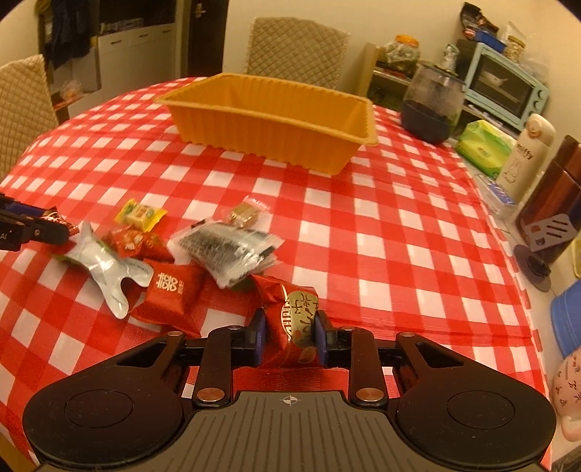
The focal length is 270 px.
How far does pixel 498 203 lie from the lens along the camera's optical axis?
0.332m

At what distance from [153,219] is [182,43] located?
10.633 ft

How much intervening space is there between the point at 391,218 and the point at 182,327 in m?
0.233

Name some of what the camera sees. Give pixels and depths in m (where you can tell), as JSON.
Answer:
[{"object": "blue container", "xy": [568, 319]}, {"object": "silver pouch", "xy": [104, 266], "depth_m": 0.162}, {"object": "yellow candy", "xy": [140, 214], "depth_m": 0.216}, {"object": "small brown sweet", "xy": [245, 214], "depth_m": 0.236}, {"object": "black-and-clear packet", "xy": [228, 250]}, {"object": "gold seal", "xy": [293, 319], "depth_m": 0.125}]

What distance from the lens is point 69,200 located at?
9.06 inches

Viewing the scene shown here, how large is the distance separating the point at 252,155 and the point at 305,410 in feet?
1.029

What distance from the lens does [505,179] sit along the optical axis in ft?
1.218

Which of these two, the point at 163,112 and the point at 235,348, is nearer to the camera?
the point at 235,348

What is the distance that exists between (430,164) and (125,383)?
1.580 ft

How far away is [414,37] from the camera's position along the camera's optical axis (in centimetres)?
91.8

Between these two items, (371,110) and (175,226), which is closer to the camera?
(175,226)

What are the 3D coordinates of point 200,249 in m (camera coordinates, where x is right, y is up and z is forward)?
(-0.063, 0.001, 0.185)

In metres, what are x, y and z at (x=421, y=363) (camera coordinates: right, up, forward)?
(0.038, -0.033, 0.067)

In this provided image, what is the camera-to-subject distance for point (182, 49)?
2265 mm

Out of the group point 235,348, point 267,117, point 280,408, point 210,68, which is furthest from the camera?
point 210,68

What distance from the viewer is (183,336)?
89 mm

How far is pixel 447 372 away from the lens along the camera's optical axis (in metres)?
0.060

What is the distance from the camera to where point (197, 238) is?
0.194 m
